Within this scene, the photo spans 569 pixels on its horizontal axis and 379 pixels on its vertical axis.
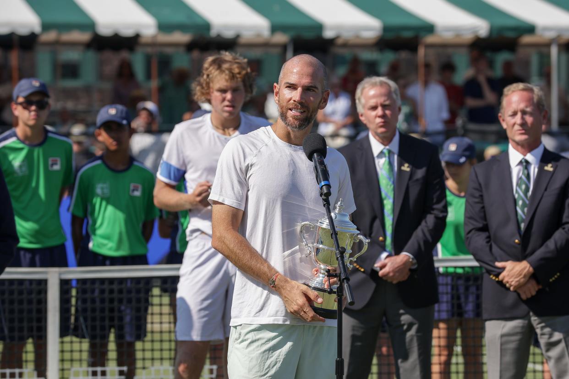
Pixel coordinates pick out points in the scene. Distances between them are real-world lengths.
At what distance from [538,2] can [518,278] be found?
66.2 feet

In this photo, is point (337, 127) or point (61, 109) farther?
point (61, 109)

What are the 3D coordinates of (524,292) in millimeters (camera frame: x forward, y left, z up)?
(11000, -1579, -679)

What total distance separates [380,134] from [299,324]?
3.90m

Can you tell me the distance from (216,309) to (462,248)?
3.59 metres

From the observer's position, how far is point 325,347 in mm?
8344

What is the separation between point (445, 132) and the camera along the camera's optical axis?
2316cm

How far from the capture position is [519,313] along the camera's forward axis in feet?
36.6

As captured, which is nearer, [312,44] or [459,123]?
[459,123]

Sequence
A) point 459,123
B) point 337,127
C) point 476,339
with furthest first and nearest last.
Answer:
point 337,127, point 459,123, point 476,339

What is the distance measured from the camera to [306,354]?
325 inches

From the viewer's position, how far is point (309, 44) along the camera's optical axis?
99.4 ft

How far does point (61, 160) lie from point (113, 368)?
231 cm

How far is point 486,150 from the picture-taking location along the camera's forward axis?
2089 centimetres

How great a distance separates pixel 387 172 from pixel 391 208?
0.28 m

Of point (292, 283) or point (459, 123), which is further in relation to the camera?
point (459, 123)

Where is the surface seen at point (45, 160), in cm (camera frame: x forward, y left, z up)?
(1467, 210, 25)

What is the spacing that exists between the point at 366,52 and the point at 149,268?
3442cm

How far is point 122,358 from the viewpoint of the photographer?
44.7 ft

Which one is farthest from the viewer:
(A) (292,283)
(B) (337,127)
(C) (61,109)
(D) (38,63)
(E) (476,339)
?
(D) (38,63)

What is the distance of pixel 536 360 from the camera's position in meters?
17.0

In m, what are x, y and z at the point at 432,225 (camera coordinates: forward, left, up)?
(11.48, -1.02, -0.25)

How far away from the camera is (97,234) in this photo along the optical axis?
14430 millimetres
